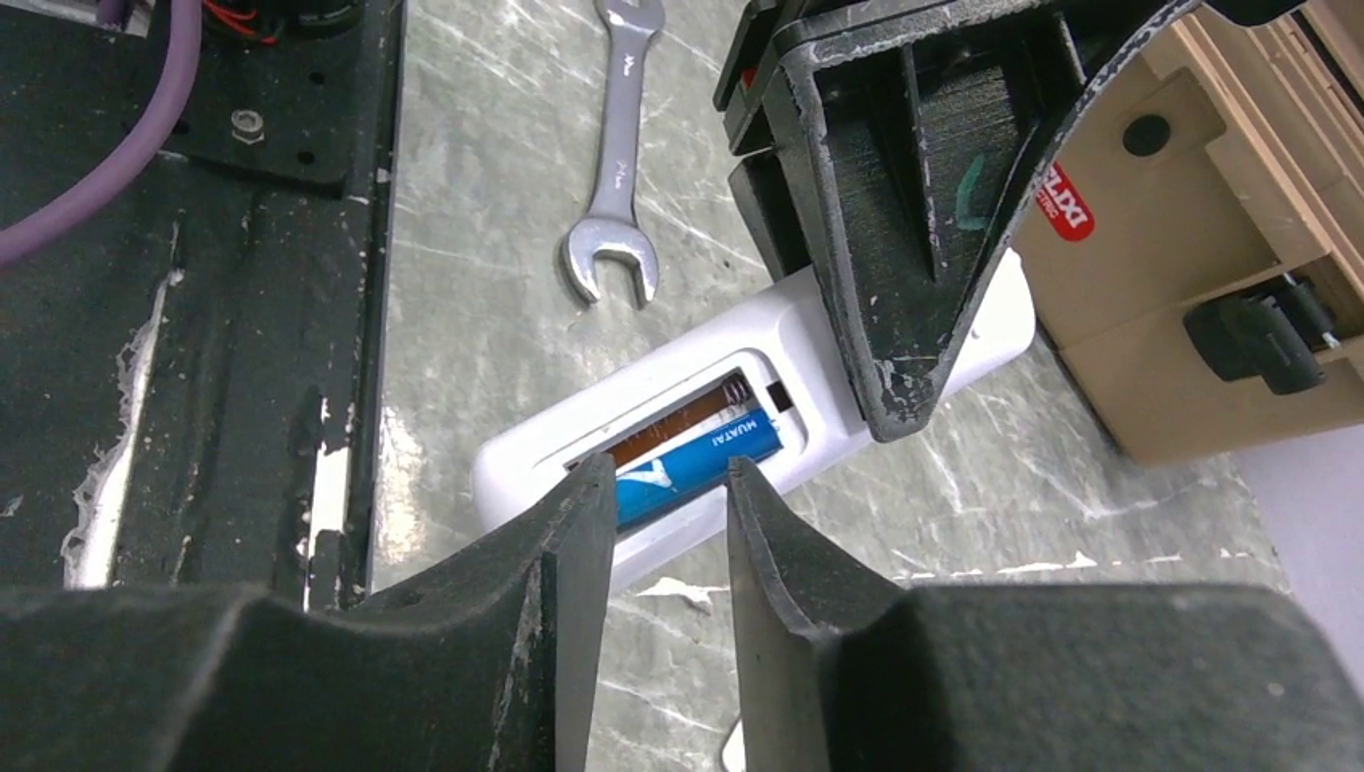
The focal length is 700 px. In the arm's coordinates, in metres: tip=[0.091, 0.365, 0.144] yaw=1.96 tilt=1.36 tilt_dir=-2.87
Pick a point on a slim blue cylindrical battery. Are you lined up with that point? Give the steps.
Slim blue cylindrical battery: at (665, 481)
Spot straight below the gripper: (664, 472)
Gap right in the picture ≈ 0.001 m
Gap up in the picture ≈ -0.002 m
Picture right, in the arm's axes = (cos(yaw), sin(yaw)) = (cos(1.96), sin(1.96)) = (-0.379, 0.925)
Picture up, in the arm's axes = (-sin(yaw), cos(yaw)) = (-0.925, -0.379)
Move = gap right × picture right + gap up × picture up = 0.001 × (-0.379, 0.925) + (-0.002) × (-0.925, -0.379) = (0.001, 0.002) m
New position = tip + move = (0.091, 0.365) + (0.001, 0.002) = (0.092, 0.367) m
Length of the move = √(0.001² + 0.002²) = 0.002 m
Lined up (within 0.02 m)? 0.002 < 0.02, so yes
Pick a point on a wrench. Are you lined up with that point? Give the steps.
Wrench: at (608, 234)
Spot straight below the gripper: (664, 472)
Gap right in the picture ≈ 0.031 m (measured in the arm's xy plane; from this camera angle, the point appears left of the landing spot)
Gap up in the picture ≈ 0.161 m
Picture right, in the arm's axes = (cos(yaw), sin(yaw)) = (cos(1.96), sin(1.96)) = (-0.379, 0.925)
Picture up, in the arm's axes = (-sin(yaw), cos(yaw)) = (-0.925, -0.379)
Move = gap right × picture right + gap up × picture up = 0.031 × (-0.379, 0.925) + 0.161 × (-0.925, -0.379) = (-0.161, -0.032) m
New position = tip + move = (0.091, 0.365) + (-0.161, -0.032) = (-0.070, 0.333) m
Length of the move = √((-0.161)² + (-0.032)²) = 0.164 m
Lined up (within 0.02 m)? 0.164 ≥ 0.02, so no
